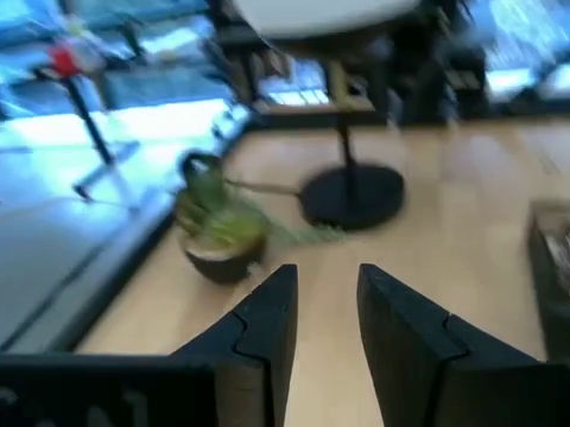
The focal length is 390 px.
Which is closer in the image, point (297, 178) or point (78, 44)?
point (297, 178)

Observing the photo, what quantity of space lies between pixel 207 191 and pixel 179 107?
11.312 feet

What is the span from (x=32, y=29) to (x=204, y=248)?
4.416 m

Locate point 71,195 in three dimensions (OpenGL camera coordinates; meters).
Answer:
(-1.519, 0.131, -2.761)

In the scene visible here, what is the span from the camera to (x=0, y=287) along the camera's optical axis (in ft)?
6.543

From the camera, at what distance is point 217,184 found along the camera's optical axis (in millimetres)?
458

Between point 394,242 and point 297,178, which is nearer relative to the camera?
point 394,242

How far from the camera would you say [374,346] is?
0.090m

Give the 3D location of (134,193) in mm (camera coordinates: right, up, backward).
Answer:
(-996, 130, -2570)

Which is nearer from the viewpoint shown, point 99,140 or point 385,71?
point 385,71

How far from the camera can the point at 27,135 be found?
13.228 feet

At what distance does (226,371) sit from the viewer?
3.5cm

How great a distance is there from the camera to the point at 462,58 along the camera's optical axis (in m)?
0.473

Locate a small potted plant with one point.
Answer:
(215, 231)

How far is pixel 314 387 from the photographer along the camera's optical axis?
33.6cm

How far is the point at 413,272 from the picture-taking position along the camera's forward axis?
42.4cm

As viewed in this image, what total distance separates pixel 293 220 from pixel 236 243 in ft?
0.467

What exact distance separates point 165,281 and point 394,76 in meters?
0.408
